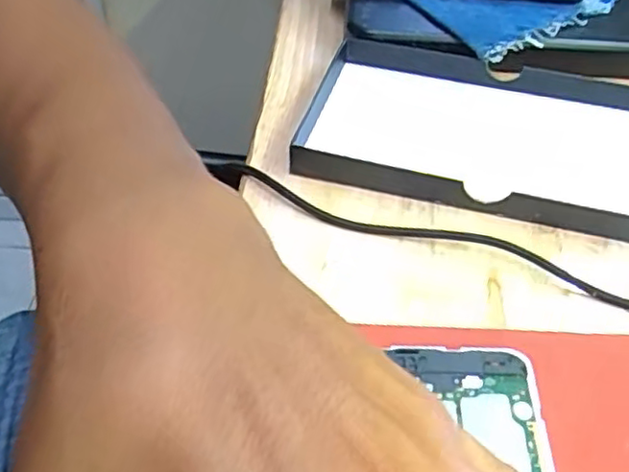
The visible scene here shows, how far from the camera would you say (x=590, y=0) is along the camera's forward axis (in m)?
0.38

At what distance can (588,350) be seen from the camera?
23.4 centimetres

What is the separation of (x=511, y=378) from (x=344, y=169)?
0.413ft

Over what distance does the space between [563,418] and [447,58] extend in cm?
20.5

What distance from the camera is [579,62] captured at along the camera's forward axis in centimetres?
35.3

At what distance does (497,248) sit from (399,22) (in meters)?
0.17

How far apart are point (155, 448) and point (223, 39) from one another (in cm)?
108.8

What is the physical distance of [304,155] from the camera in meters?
0.30

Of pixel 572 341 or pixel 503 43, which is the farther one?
pixel 503 43

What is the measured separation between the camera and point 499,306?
26.6cm

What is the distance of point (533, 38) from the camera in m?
0.36

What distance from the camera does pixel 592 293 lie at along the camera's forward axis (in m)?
0.26

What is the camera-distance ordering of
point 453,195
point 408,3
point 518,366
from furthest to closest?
point 408,3, point 453,195, point 518,366

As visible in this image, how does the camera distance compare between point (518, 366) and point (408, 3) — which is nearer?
point (518, 366)

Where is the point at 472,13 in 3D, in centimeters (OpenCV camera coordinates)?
(8.9, -12.5, 36.7)

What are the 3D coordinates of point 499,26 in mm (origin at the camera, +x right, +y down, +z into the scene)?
(101, -115, 355)

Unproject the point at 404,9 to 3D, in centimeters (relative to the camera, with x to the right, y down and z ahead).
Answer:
(5.2, -13.1, 37.9)

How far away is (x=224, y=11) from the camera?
42.89 inches

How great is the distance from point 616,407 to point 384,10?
0.26 metres

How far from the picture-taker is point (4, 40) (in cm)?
24.7

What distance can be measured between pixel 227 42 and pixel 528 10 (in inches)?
32.92

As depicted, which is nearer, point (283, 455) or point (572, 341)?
point (283, 455)

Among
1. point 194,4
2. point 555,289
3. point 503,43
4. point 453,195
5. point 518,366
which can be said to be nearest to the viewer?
point 518,366
